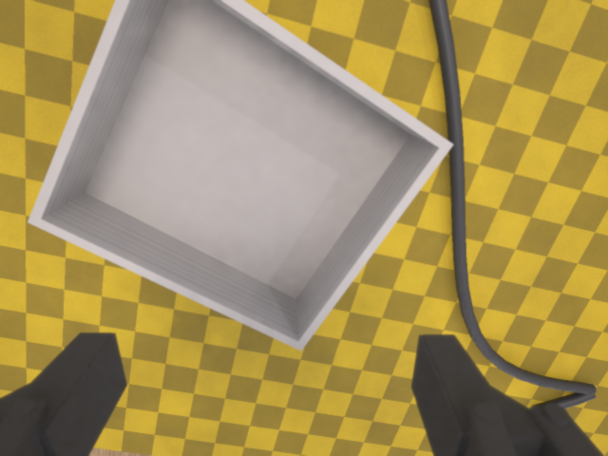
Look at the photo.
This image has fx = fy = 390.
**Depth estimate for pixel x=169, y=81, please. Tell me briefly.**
Roughly 0.167 metres from the viewpoint.

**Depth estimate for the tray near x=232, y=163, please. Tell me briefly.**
Roughly 0.182 metres from the viewpoint.

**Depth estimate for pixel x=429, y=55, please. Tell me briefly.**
Roughly 0.171 metres from the viewpoint.

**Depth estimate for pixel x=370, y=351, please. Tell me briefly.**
Roughly 0.229 metres from the viewpoint.

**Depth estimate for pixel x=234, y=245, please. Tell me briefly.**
Roughly 0.197 metres from the viewpoint.

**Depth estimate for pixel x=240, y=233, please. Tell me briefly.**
Roughly 0.195 metres from the viewpoint.

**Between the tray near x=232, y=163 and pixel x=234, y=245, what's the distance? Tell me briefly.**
About 0.042 metres.

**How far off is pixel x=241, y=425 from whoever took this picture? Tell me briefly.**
Maybe 0.246 metres.

